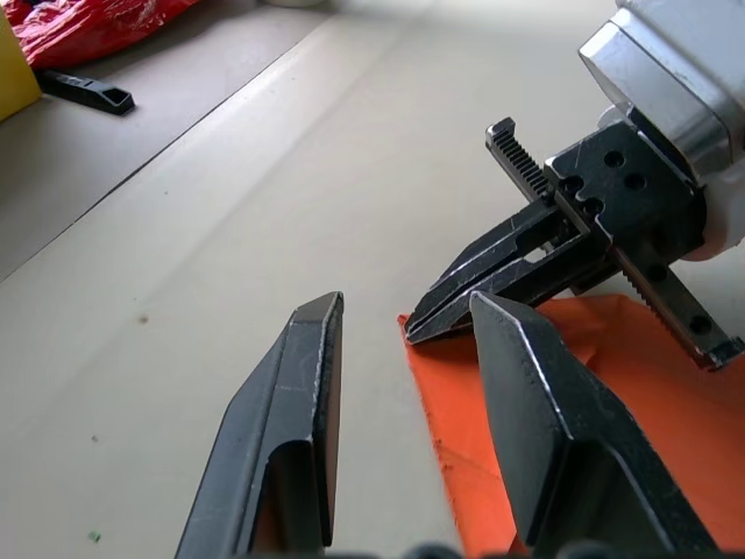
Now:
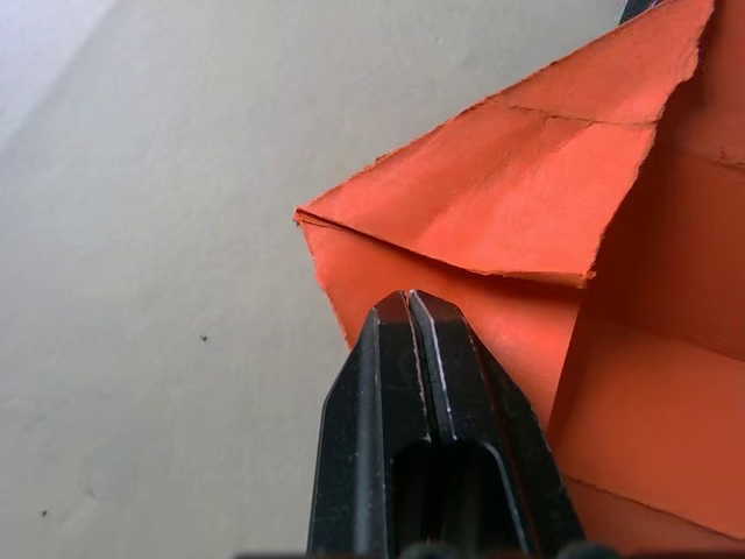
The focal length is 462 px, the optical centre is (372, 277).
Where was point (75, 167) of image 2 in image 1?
[265, 256]
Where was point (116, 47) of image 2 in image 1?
[299, 183]
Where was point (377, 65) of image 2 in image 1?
[463, 236]
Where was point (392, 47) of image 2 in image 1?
[474, 226]
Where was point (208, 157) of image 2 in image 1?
[350, 271]
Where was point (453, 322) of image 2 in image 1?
on the gripper
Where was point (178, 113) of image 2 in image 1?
[333, 237]
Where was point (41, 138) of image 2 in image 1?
[246, 232]
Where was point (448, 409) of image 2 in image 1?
on the gripper
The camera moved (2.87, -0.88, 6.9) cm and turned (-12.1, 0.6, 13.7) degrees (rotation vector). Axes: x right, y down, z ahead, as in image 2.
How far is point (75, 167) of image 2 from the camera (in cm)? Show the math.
In image 1: (265, 256)
Lens distortion: small
Corrected for the turn = (265, 256) rotated by (12.1, -0.6, -13.7) degrees = (243, 184)
Parallax in x = 243 - 75 = 168 px
Pixels from centre = 243 - 372 = -129 px
Depth = (focal length × move right - pixels from centre × move ahead) / parallax = (462 × 2.87 - (-129) × 6.9) / 168 = (1325.94 - (-890.1)) / 168 = 2216.04 / 168 = 13.2 cm
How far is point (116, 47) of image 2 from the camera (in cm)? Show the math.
In image 1: (299, 183)
Lens distortion: small
Corrected for the turn = (299, 183) rotated by (12.1, -0.6, -13.7) degrees = (255, 99)
Parallax in x = 255 - 116 = 139 px
Pixels from centre = 255 - 372 = -117 px
Depth = (focal length × move right - pixels from centre × move ahead) / parallax = (462 × 2.87 - (-117) × 6.9) / 139 = (1325.94 - (-807.3)) / 139 = 2133.24 / 139 = 15.3 cm
